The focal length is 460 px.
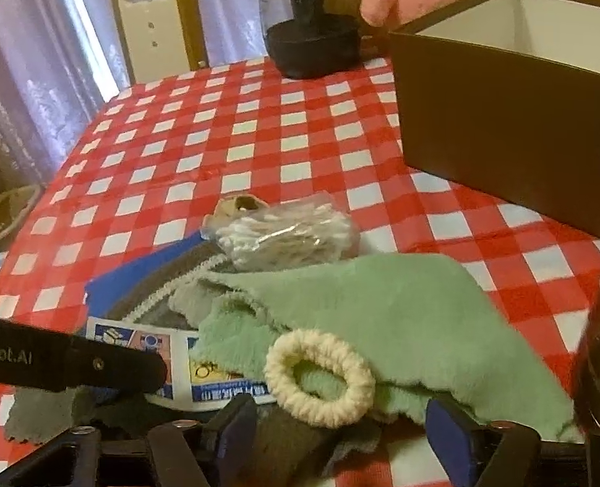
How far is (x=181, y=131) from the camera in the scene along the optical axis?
20.74 inches

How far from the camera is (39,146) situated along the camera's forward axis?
1.66m

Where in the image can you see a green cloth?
[372,310]

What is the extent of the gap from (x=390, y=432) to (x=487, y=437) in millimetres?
137

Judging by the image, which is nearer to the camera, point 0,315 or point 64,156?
point 0,315

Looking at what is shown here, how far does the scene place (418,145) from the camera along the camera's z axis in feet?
1.16

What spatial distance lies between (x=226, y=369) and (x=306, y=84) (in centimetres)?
42.5

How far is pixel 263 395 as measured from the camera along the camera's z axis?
212 millimetres

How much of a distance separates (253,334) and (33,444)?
0.573 ft

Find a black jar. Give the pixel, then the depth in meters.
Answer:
(307,20), 0.536 meters

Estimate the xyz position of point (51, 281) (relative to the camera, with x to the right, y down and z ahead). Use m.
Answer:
(-0.221, 0.029, 0.369)

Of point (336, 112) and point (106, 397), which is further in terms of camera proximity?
point (336, 112)

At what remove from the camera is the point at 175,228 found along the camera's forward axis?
38.3 centimetres

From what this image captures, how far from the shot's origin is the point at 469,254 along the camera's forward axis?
0.29 meters

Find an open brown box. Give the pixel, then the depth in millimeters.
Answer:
(521, 124), 268 millimeters

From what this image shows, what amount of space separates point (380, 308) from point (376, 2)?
417mm

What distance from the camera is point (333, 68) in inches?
21.92

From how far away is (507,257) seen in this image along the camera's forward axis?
280 mm

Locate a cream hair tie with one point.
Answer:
(320, 379)

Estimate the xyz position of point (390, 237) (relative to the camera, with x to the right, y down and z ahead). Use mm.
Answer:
(63, -4, 320)

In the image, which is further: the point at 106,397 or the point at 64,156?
the point at 64,156
